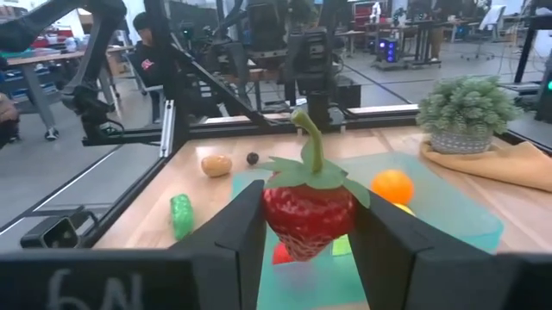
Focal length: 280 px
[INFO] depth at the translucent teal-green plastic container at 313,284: 24.3 cm
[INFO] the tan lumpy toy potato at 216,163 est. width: 5.6 cm
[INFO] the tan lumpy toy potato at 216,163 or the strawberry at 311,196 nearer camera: the strawberry
